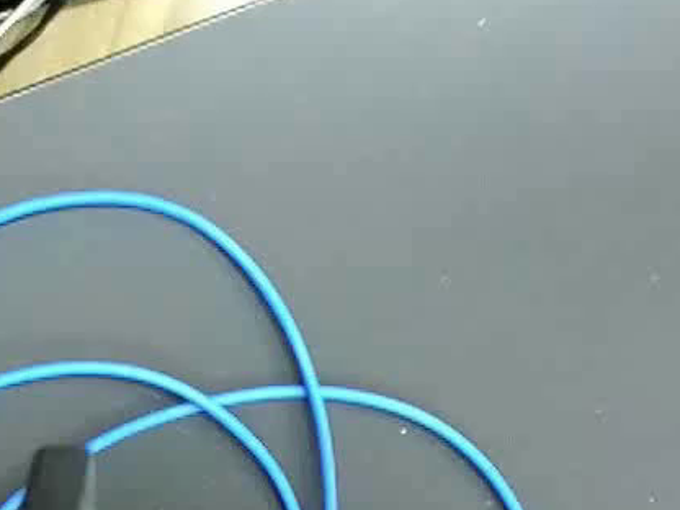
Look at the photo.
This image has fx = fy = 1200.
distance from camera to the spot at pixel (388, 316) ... 57 cm
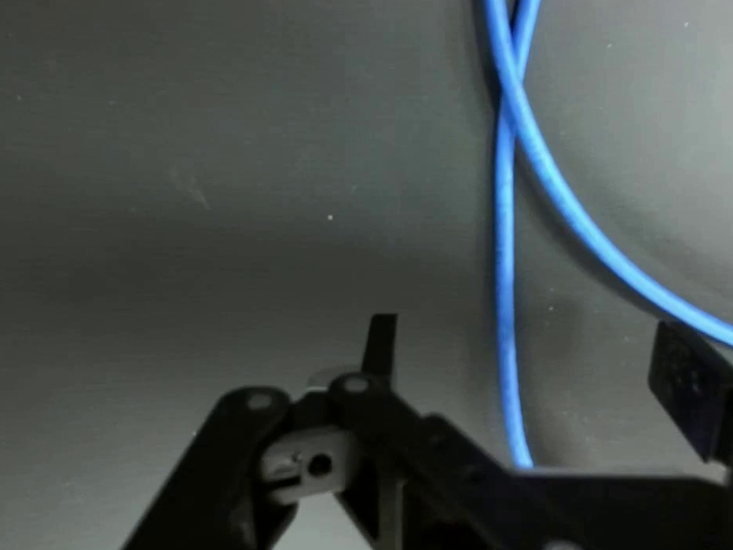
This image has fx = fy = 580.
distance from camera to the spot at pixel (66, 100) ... 17 cm
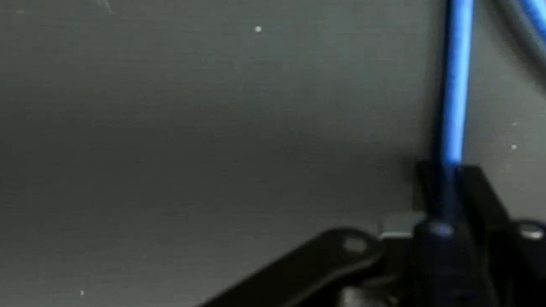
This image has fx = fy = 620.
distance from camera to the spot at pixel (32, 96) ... 17 cm
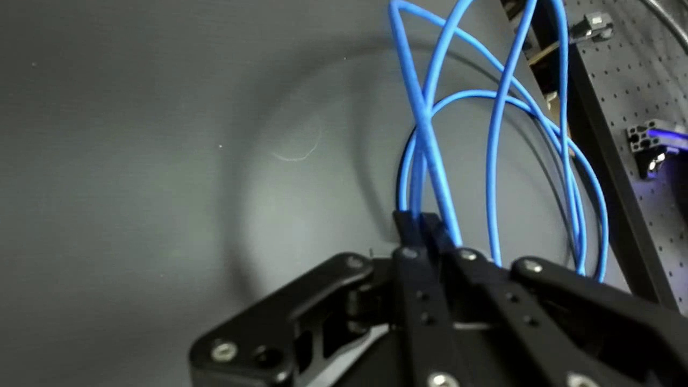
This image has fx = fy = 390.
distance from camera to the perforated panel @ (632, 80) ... 50 cm
